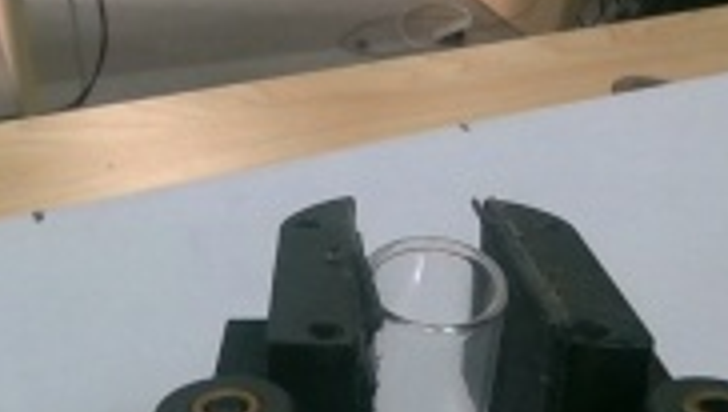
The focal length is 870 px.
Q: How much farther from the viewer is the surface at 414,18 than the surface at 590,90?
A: Along the optical axis, the surface at 414,18 is offset behind the surface at 590,90 by 156.5 cm.
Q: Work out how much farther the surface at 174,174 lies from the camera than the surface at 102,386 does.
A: The surface at 174,174 sits deeper in the scene than the surface at 102,386, by 12.6 cm.
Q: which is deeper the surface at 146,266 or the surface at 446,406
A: Checking the surface at 146,266 against the surface at 446,406, the farther from the camera turns out to be the surface at 146,266.
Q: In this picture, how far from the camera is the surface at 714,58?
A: The depth of the surface at 714,58 is 56.1 cm.
